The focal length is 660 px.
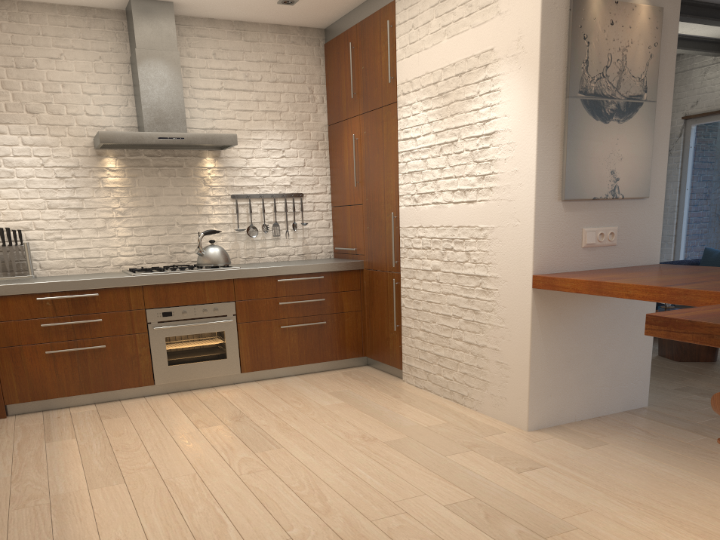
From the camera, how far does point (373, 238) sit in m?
5.42

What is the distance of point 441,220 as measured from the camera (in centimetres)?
453

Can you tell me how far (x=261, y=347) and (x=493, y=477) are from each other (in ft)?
8.65

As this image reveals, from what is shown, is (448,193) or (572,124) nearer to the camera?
(572,124)

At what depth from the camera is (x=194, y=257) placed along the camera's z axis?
5.62 m

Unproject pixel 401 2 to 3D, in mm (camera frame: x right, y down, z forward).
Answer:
(277, -1764, 4858)

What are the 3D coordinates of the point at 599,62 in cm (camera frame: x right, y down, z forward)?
(128, -108, 379)

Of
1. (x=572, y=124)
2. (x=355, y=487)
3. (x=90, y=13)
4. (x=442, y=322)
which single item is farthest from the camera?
(x=90, y=13)

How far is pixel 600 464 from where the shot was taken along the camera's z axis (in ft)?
10.6

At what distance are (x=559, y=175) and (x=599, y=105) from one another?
0.43 meters

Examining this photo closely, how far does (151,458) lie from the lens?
3563mm

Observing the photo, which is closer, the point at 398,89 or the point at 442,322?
the point at 442,322

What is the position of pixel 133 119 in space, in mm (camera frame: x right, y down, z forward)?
(-1747, -1133, 5381)

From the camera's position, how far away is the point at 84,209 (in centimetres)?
524

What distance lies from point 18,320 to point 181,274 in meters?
1.15

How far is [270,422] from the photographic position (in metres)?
4.15

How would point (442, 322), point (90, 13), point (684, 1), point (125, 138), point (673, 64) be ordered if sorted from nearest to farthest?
point (673, 64)
point (442, 322)
point (125, 138)
point (90, 13)
point (684, 1)

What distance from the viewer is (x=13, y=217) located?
16.5 ft

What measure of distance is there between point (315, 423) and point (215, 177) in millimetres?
2493

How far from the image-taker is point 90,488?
3.15m

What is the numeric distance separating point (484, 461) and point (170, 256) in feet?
10.8

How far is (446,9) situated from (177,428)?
3077 millimetres

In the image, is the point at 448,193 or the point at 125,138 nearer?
the point at 448,193
